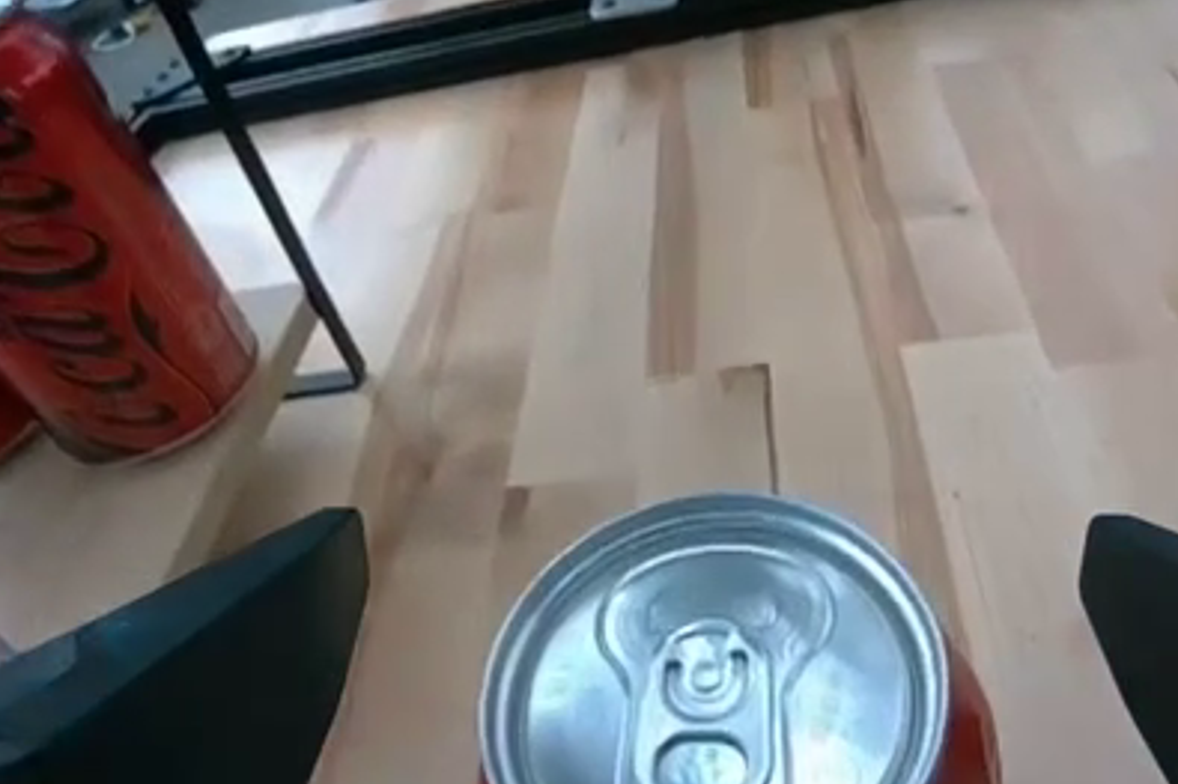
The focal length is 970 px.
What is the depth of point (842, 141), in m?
0.426
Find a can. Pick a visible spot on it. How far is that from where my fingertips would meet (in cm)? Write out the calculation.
Where the fingertips would meet: at (730, 553), depth ≈ 11.0 cm
Can: at (741, 734), depth ≈ 10.5 cm
Ahead = object depth - fingertip depth = 10.5 - 11.0 = -0.5 cm
Right of the fingertips ≈ 0.1 cm
Down from the fingertips ≈ 1.9 cm
Straight-line distance = sqrt(ahead^2 + right^2 + down^2) = sqrt((-0.5)^2 + 0.1^2 + 1.9^2) = 2.0 cm
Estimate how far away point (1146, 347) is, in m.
0.298
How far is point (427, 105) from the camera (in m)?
0.548
